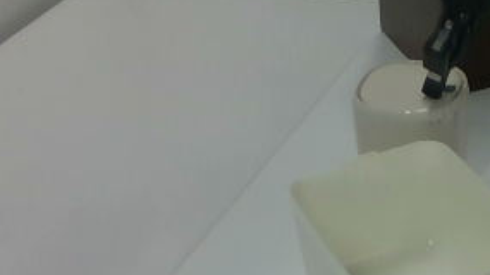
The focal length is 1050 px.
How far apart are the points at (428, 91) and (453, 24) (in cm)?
10.4
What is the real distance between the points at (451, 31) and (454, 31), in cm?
0.5
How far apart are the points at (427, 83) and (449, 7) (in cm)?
11.1
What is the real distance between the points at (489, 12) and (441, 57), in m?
0.069
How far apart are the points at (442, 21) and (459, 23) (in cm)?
1.8
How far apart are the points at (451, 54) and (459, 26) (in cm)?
4.7
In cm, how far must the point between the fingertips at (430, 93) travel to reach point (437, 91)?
1.5
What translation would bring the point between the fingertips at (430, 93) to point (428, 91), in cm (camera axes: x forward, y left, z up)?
-1.6, 0.3, 0.0
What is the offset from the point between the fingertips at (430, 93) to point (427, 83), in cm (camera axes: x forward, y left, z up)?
-2.1, 0.5, 0.9
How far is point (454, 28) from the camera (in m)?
1.112
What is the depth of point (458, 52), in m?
1.152
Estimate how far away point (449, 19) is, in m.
1.113
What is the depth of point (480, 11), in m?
1.103
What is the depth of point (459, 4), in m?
1.099
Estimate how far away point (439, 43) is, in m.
1.113
